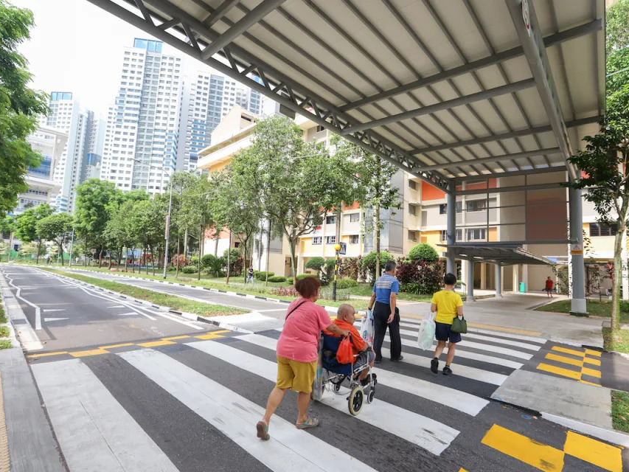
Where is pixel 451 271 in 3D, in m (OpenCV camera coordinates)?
(7.41, 1.90, 18.33)

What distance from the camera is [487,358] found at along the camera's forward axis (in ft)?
22.2

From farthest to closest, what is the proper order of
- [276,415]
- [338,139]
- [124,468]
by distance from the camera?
1. [338,139]
2. [276,415]
3. [124,468]

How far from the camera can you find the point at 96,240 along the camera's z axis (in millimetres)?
47666

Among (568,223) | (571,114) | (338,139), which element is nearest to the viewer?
(571,114)

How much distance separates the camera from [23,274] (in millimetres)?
27159

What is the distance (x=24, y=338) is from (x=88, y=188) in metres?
49.0

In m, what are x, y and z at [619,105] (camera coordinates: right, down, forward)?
(8.86, -3.79, 10.03)

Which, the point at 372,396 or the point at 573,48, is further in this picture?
the point at 573,48

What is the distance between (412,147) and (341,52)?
22.0 feet

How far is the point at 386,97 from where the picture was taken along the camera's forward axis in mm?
9121

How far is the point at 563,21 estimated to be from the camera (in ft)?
22.2

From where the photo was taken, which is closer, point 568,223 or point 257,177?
point 568,223

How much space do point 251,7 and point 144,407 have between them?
6.71 m

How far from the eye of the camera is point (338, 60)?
25.3 feet

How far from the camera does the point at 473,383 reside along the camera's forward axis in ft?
16.8

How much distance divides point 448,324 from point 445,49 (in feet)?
19.2

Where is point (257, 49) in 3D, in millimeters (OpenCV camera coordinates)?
(-1295, -4201, 7401)

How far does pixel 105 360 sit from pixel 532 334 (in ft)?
36.1

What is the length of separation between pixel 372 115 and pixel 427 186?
1032 inches

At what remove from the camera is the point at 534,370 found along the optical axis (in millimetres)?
6111

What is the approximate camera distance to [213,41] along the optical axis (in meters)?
6.62

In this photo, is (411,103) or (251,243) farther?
(251,243)
